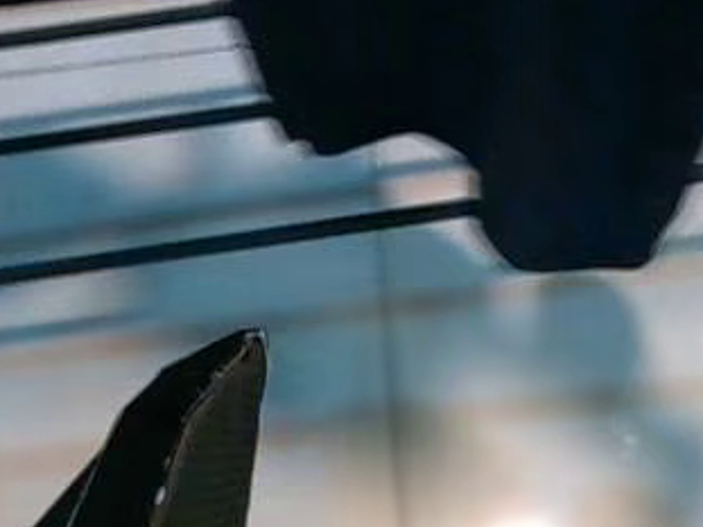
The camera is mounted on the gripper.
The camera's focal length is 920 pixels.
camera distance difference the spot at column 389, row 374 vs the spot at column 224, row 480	25.7 in
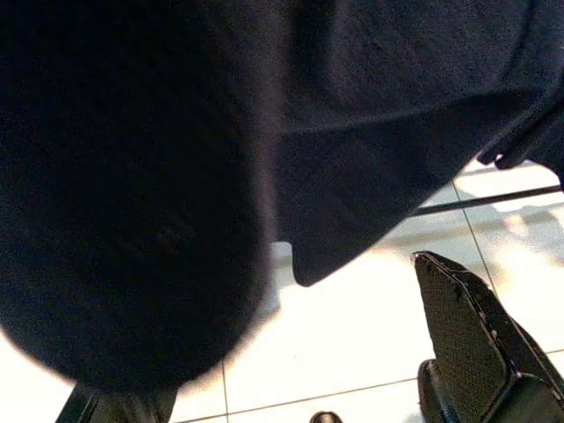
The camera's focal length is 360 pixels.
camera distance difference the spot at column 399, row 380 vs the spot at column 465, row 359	24.2 in
